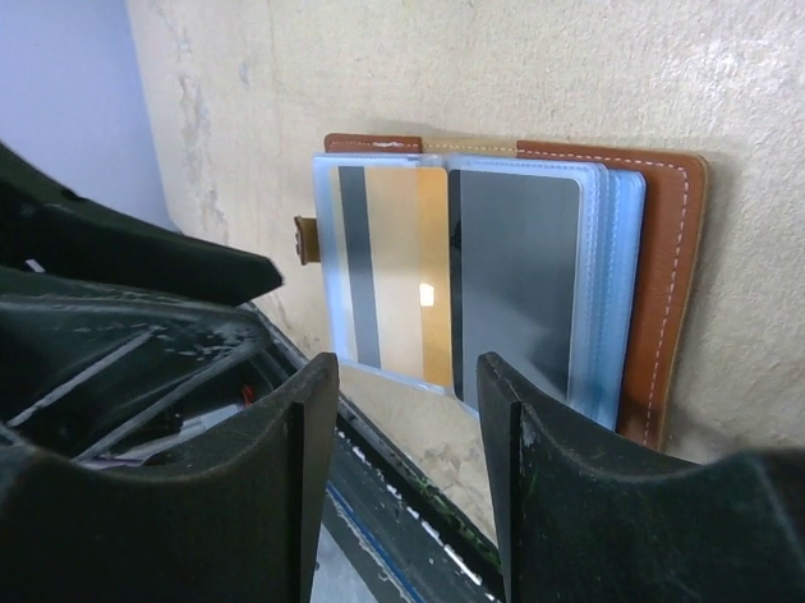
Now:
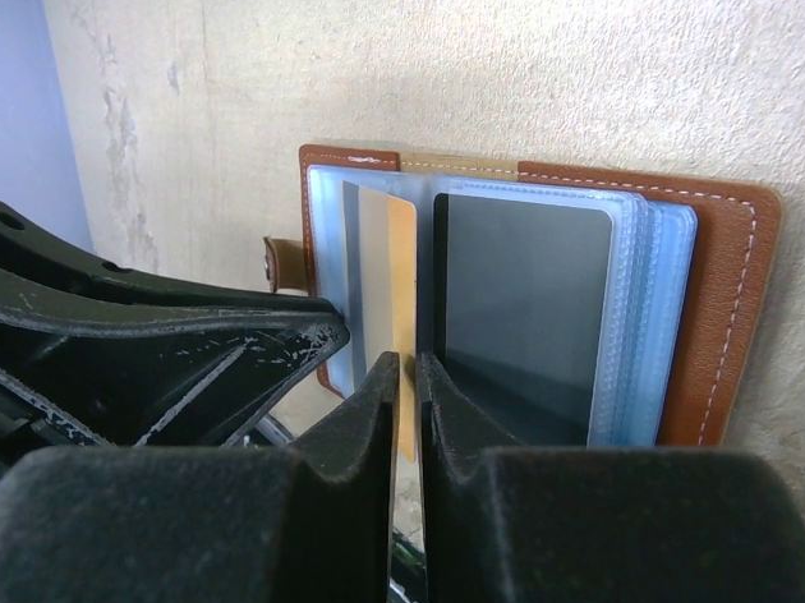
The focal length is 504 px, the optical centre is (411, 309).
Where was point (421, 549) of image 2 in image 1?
[457, 504]
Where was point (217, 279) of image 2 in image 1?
[282, 256]
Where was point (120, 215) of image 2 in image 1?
[194, 189]
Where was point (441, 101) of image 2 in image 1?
[477, 129]
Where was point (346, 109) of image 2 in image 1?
[397, 124]
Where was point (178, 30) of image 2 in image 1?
[248, 31]
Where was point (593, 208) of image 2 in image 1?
moved
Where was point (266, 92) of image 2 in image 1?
[327, 99]
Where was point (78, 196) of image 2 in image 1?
[155, 167]
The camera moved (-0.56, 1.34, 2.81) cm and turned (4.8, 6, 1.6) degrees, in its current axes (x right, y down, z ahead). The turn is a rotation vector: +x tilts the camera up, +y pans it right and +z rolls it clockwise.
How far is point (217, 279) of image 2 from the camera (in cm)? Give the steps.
In image 1: (282, 256)
Lens distortion: small
Without the rotation = (282, 256) rotated by (-4.8, -6, -1.6) degrees = (224, 302)
Disparity in y = 302 − 279 = 23 px
Pixels from centre = 302 − 309 = -7 px
Depth = (focal length × move down − pixels from centre × move ahead) ÷ disparity = (504 × 1.34 − (-7) × 2.81) ÷ 23 = (675.36 − (-19.67)) ÷ 23 = 695.03 ÷ 23 = 30.2 cm
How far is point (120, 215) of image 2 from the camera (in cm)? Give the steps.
In image 1: (194, 189)
Lens distortion: small
Without the rotation = (194, 189) rotated by (-4.8, -6, -1.6) degrees = (130, 235)
Disparity in y = 235 − 215 = 20 px
Pixels from centre = 235 − 309 = -74 px
Depth = (focal length × move down − pixels from centre × move ahead) ÷ disparity = (504 × 1.34 − (-74) × 2.81) ÷ 20 = (675.36 − (-207.94)) ÷ 20 = 883.3 ÷ 20 = 44.2 cm
